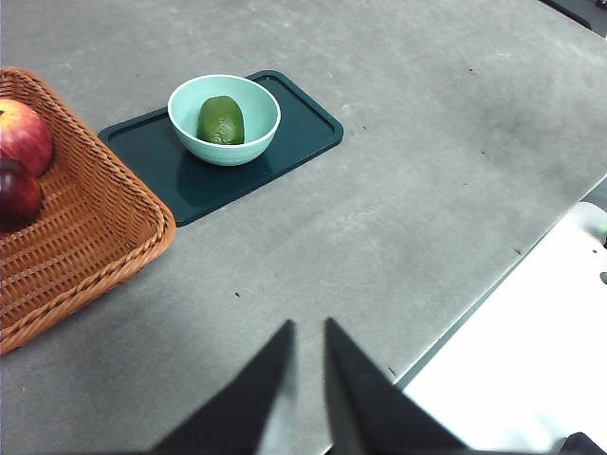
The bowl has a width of 12.0 cm.
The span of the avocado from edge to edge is 4.9 cm.
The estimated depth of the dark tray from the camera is 47.8 cm.
